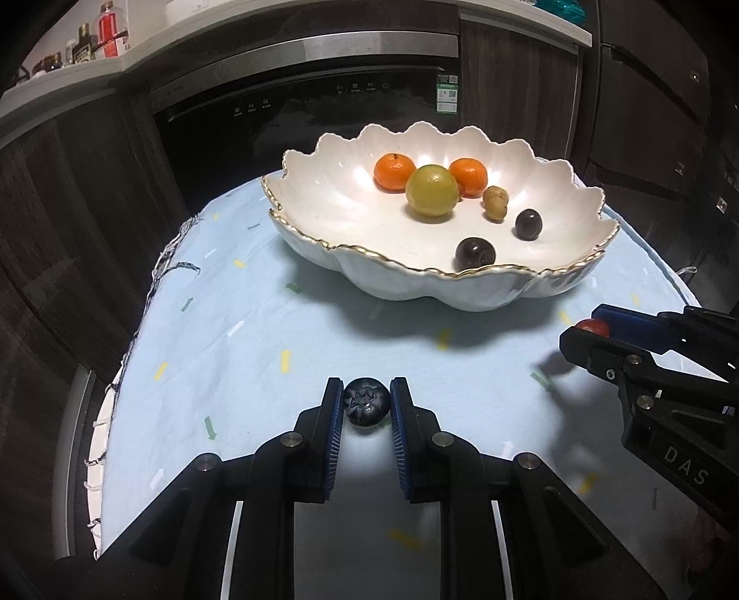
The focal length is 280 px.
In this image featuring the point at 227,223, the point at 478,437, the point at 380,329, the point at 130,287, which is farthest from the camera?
the point at 130,287

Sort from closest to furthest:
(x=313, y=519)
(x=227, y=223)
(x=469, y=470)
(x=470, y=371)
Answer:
(x=469, y=470), (x=313, y=519), (x=470, y=371), (x=227, y=223)

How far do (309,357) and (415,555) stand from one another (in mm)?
124

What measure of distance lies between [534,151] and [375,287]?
2.114ft

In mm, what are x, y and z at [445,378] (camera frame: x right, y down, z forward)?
(44, 35, 149)

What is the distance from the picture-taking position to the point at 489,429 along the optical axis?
0.414 feet

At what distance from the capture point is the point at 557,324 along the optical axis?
0.163m

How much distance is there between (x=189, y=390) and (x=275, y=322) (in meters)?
0.075

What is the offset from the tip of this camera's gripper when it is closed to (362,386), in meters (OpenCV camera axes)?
(-0.001, -0.002, -0.002)

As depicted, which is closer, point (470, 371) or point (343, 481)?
point (343, 481)

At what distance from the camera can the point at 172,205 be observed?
469 mm

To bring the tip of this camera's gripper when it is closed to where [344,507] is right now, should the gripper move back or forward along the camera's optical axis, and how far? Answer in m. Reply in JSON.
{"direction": "back", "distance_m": 0.023}

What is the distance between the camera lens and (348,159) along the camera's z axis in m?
0.271

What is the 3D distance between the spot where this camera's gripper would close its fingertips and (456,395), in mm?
51

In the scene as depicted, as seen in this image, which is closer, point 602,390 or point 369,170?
point 602,390

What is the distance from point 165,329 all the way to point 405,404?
0.634 feet

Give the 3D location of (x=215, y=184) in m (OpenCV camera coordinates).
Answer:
(-0.307, -0.267, 0.475)

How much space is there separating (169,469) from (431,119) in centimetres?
61.7

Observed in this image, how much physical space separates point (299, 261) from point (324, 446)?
17.3 centimetres

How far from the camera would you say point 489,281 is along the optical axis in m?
0.112

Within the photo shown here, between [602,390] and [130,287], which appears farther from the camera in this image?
[130,287]

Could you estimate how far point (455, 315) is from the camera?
0.177 metres

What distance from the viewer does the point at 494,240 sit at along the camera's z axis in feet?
0.714

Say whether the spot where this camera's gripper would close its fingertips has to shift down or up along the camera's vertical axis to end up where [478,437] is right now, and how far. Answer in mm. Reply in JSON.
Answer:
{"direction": "down", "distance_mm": 27}

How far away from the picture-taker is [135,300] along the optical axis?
36.1cm

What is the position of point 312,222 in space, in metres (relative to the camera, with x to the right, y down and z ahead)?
(-0.043, -0.076, 0.220)

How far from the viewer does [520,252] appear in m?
0.203
